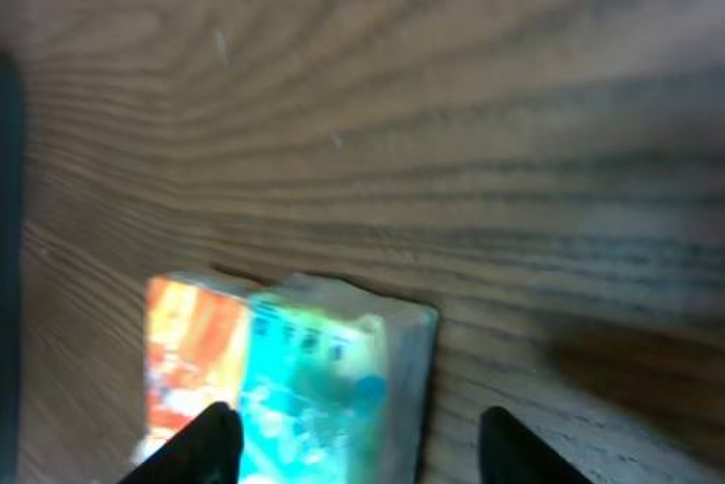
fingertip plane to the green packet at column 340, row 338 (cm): 2.0
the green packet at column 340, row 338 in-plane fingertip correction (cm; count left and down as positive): (0.7, -0.8)
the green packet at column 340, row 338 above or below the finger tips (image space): above
